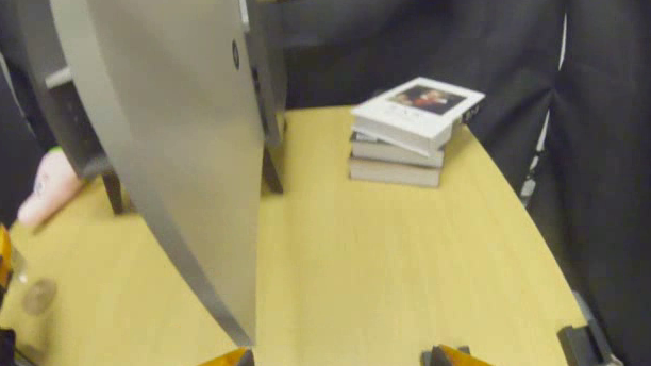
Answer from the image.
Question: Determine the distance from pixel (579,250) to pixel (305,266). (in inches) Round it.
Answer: My estimate is 38 in.

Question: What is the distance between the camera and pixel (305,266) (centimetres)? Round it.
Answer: The depth is 43 cm.

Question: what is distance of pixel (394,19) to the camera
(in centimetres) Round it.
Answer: I'd estimate 84 cm.

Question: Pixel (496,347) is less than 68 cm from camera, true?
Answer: yes

